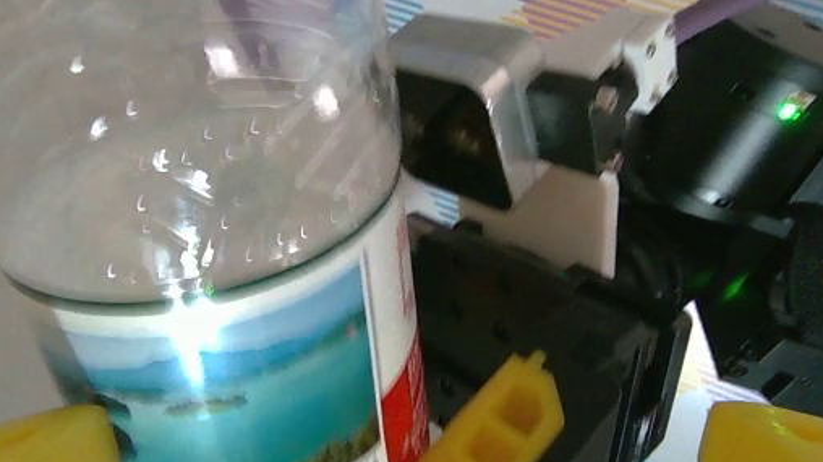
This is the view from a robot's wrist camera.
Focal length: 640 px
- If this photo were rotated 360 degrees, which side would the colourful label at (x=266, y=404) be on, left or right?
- Left.
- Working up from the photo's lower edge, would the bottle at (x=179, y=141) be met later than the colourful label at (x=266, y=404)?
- Yes.
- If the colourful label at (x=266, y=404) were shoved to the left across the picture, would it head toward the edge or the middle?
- The edge.
